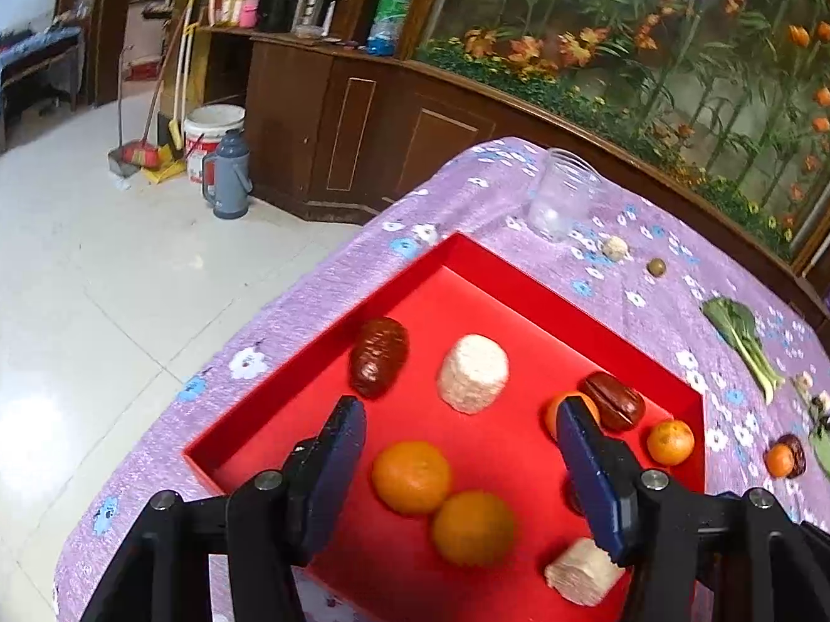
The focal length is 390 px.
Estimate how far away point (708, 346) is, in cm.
38.0
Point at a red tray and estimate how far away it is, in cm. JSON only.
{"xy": [499, 619], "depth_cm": 12.9}
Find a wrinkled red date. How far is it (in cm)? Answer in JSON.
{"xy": [377, 356], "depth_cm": 18.5}
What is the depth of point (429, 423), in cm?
19.6
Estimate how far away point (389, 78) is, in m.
1.236
